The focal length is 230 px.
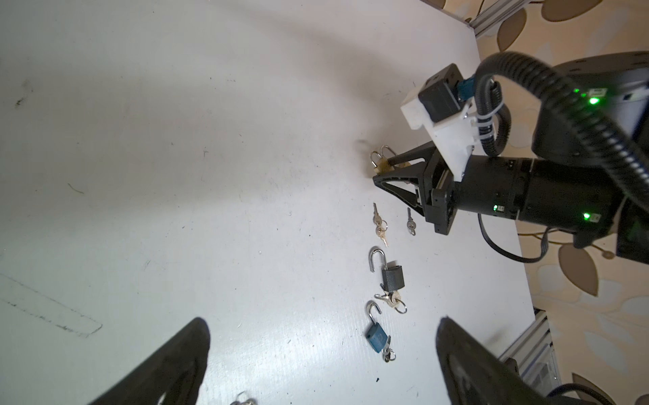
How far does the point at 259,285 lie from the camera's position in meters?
0.240

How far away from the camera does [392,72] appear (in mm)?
400

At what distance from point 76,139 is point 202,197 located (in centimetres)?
10.2

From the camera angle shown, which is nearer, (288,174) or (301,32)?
(288,174)

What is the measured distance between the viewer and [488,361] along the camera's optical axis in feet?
0.224

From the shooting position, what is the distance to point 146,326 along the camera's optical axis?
0.191 meters

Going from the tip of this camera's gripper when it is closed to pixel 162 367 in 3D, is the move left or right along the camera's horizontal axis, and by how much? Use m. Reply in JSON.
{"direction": "left", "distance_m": 0.048}

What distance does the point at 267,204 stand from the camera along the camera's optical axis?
257mm

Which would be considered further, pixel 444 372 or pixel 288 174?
pixel 288 174

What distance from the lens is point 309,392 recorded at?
25.1cm

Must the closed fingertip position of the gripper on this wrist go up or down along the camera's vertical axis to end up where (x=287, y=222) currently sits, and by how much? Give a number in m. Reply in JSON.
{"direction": "up", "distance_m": 0.028}

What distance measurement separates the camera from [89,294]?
17.6cm

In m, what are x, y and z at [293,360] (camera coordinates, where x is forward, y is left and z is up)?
(0.247, 0.033, -0.162)

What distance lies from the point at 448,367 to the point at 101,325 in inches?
9.56

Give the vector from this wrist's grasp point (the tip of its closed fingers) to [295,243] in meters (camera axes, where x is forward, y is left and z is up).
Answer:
(0.172, 0.033, 0.005)

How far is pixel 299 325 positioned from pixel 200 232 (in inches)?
5.63

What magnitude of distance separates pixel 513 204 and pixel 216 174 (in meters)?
0.287

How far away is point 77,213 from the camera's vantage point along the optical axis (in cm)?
18.0

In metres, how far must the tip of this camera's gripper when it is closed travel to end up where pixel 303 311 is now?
0.180

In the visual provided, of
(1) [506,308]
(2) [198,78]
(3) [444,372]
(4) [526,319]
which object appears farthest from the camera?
(4) [526,319]

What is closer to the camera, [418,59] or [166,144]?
[166,144]

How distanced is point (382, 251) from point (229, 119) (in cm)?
25.2

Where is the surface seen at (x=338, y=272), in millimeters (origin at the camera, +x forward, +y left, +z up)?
(290, -19, -85)

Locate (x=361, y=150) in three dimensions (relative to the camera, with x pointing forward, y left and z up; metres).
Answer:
(0.339, -0.057, 0.073)

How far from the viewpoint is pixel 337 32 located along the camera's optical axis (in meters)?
0.347

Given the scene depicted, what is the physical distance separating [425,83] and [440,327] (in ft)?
0.603

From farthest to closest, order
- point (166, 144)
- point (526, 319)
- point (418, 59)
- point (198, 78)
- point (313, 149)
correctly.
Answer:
point (526, 319) > point (418, 59) > point (313, 149) > point (198, 78) > point (166, 144)
